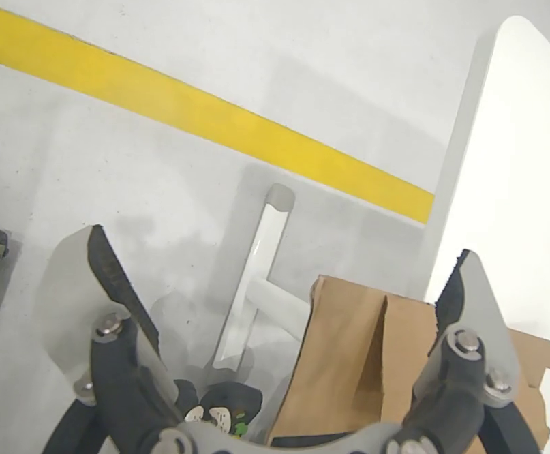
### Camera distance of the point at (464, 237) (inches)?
Approx. 7.4 inches.

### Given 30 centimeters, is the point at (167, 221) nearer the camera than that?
No.

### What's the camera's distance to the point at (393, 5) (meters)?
Approx. 0.910 meters.

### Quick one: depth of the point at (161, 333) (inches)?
Approx. 28.3 inches.

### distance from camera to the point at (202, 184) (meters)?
Approx. 0.741 meters.

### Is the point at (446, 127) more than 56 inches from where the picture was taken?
No.

